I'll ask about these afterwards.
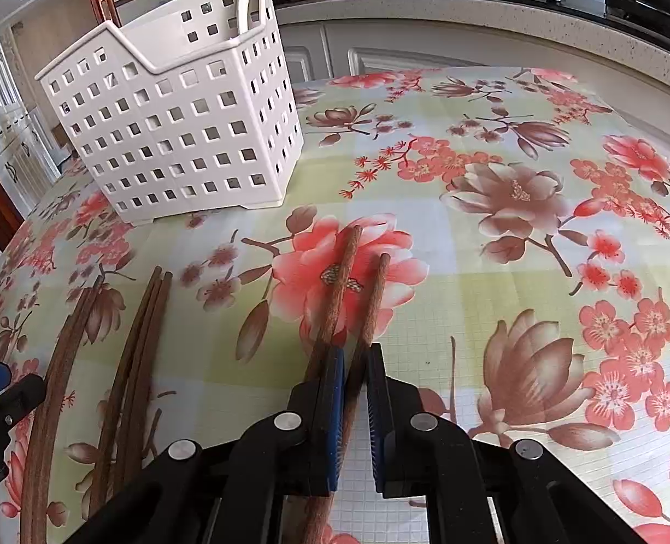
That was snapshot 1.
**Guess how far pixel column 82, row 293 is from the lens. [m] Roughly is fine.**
That's 0.20m.

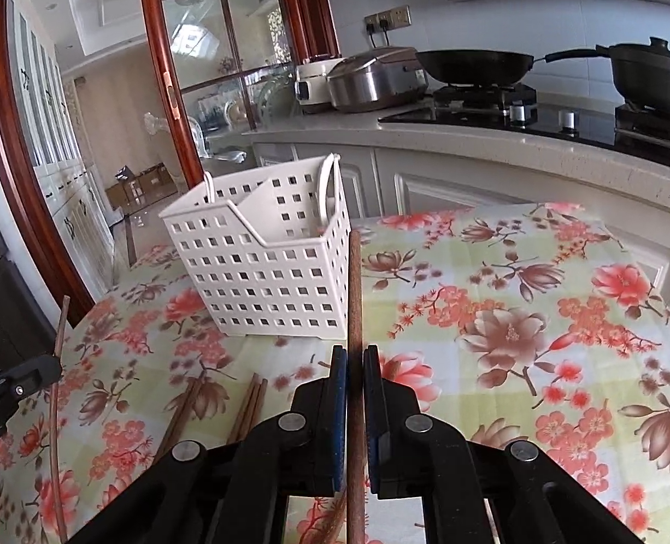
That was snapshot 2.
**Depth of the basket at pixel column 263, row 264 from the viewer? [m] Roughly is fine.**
Around 0.27m.

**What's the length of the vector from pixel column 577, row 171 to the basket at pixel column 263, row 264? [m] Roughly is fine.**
Best guess: 0.44m.

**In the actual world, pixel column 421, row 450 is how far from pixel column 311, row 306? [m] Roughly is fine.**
About 0.22m.

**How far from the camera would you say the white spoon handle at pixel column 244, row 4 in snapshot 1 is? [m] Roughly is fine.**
It's roughly 0.15m from the lens.

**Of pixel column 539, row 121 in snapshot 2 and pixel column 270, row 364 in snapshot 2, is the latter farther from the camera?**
no

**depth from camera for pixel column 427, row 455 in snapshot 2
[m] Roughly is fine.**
0.06m or so.

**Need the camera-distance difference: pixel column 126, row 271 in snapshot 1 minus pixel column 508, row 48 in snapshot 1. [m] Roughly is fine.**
Approximately -0.14m.

